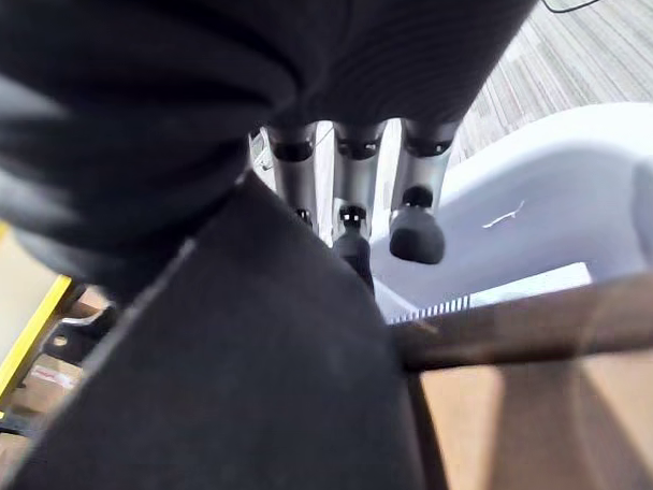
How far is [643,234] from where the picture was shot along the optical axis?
0.472ft

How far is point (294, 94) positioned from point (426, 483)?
0.08 m

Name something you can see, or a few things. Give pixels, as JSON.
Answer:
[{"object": "white box wall", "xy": [537, 197]}]

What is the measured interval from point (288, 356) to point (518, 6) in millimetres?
76

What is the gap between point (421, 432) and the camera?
7.5cm

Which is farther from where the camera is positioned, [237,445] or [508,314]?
[508,314]

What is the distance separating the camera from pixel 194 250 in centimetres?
6.1

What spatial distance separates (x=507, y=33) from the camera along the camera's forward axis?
0.226 ft

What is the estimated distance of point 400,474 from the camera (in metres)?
0.07

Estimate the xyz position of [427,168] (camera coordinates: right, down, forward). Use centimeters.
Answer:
(3.6, -2.7, 12.5)

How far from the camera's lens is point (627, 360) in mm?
65

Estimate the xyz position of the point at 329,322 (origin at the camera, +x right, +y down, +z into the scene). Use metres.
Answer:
(0.001, 0.017, 0.073)

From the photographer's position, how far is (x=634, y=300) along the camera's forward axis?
69 mm

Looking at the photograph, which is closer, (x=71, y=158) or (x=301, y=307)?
(x=71, y=158)

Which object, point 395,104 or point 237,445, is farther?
point 395,104

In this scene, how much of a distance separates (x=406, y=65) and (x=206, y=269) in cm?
5.8

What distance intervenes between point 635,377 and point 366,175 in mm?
98

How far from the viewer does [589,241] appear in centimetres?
16.3
